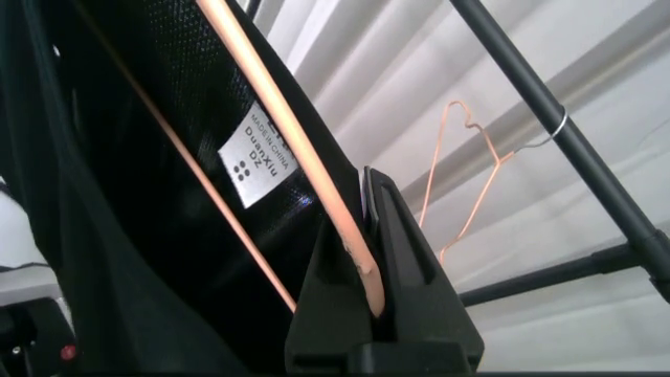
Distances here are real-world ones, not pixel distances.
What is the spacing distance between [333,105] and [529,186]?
0.732 m

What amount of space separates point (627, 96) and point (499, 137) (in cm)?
25.3

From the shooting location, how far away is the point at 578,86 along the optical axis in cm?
69.8

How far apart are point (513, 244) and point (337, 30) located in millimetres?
864

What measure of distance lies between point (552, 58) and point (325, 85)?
77.5 centimetres

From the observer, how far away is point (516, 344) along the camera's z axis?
914 mm

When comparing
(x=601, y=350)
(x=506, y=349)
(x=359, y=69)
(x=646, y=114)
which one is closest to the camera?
(x=646, y=114)

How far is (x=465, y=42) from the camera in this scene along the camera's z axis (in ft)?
2.767

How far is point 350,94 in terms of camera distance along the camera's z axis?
1200 mm

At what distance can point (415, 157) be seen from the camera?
104.5 centimetres

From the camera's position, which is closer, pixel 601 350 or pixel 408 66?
pixel 601 350

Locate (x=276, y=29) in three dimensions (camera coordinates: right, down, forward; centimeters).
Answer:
(-23.2, -65.8, 140.5)

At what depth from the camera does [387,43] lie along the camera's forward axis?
1.029 meters

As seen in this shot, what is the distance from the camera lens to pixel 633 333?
706 millimetres

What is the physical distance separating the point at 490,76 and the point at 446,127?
17.3 cm

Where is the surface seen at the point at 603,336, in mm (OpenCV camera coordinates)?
(605, 332, 750)

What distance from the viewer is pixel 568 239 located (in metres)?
0.761

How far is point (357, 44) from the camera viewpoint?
3.688ft

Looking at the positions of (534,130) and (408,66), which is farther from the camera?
(408,66)

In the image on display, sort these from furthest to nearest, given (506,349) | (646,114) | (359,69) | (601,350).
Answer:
(359,69) > (506,349) > (601,350) > (646,114)

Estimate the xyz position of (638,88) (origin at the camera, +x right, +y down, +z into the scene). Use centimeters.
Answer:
(56.6, -18.5, 62.3)

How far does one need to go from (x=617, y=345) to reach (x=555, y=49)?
0.652 m
